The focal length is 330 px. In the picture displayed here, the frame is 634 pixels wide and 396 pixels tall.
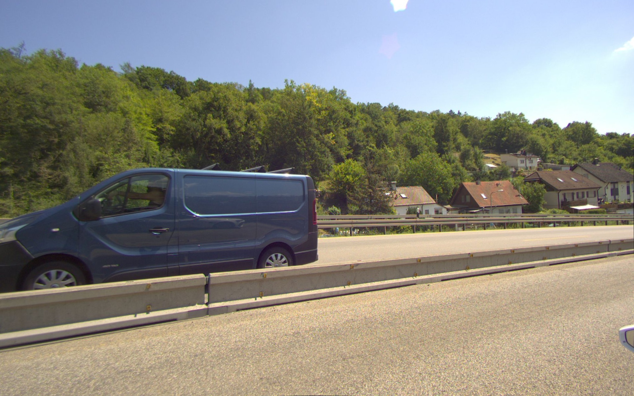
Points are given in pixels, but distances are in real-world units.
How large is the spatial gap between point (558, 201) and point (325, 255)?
7295 centimetres

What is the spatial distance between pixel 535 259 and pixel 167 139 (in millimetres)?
71731

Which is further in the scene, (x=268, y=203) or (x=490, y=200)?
(x=490, y=200)

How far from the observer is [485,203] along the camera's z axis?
192 feet

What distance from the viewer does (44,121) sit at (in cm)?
4114

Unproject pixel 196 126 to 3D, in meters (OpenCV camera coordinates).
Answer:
(-25.28, -14.60, 66.98)

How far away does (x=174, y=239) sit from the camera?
491cm

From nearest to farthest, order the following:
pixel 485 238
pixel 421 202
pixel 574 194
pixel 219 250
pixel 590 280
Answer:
pixel 219 250, pixel 590 280, pixel 485 238, pixel 421 202, pixel 574 194

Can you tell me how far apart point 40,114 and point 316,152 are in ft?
137

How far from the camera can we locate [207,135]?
2652 inches

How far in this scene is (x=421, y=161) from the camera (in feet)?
227

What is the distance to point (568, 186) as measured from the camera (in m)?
63.6

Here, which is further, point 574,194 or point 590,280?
point 574,194

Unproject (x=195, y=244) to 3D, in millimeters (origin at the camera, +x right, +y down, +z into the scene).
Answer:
(-1921, 663, 5047)

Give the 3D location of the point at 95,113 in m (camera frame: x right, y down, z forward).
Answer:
(-30.99, -11.59, 44.98)

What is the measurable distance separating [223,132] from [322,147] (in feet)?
65.8

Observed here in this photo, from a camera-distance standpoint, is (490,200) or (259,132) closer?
(490,200)

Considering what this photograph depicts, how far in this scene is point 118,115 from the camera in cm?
4789

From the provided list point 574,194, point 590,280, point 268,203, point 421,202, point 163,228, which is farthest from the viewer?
point 574,194

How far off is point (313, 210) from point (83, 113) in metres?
54.1

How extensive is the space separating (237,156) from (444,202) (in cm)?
4461

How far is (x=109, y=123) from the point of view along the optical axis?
4581cm

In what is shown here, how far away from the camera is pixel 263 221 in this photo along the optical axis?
5.59 metres
